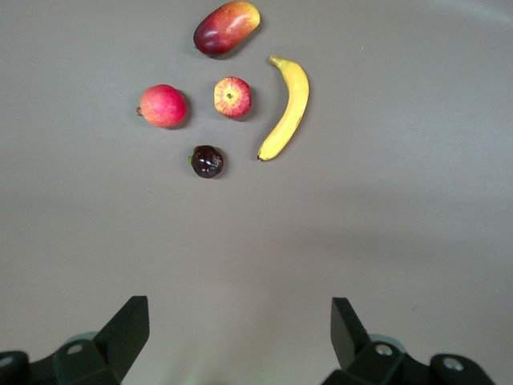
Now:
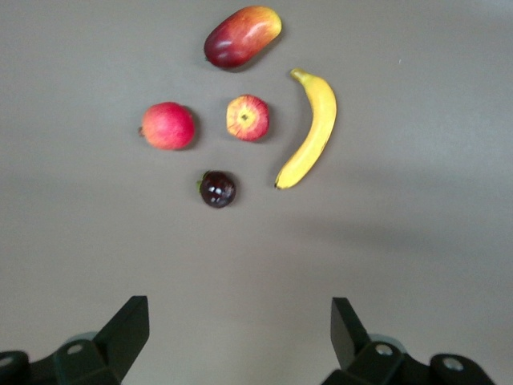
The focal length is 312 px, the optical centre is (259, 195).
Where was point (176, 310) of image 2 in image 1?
[172, 275]
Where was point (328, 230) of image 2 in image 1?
[305, 197]
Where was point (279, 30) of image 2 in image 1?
[258, 21]
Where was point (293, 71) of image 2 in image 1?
[271, 57]
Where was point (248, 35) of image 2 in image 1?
[231, 26]
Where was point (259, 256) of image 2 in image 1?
[245, 222]
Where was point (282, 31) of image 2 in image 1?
[261, 23]
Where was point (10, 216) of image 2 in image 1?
[19, 193]
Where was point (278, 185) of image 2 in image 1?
[260, 157]
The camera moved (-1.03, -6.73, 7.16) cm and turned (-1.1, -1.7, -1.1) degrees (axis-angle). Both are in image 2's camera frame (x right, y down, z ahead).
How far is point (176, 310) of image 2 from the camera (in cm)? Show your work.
Match in image 1: (172, 275)
Lens distortion: small
Corrected for the turn = (172, 275) rotated by (1.1, 1.7, 1.1) degrees = (181, 266)
Parallax in y = 266 - 310 = -44 px
Pixels from centre = 266 - 195 = 71 px
Depth = (focal length * move down - pixels from centre * move ahead) / parallax = (312 * (-6.73) - 71 * 7.16) / (-44) = (-2099.76 - 508.36) / (-44) = -2608.12 / (-44) = 59.3 cm
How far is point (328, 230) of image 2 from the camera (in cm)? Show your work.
Match in image 1: (305, 197)
Lens distortion: small
Corrected for the turn = (305, 197) rotated by (1.1, 1.7, 1.1) degrees = (315, 192)
Parallax in y = 192 - 230 = -38 px
Pixels from centre = 192 - 195 = -3 px
Depth = (focal length * move down - pixels from centre * move ahead) / parallax = (312 * (-6.73) - (-3) * 7.16) / (-38) = (-2099.76 - (-21.48)) / (-38) = -2078.28 / (-38) = 54.7 cm
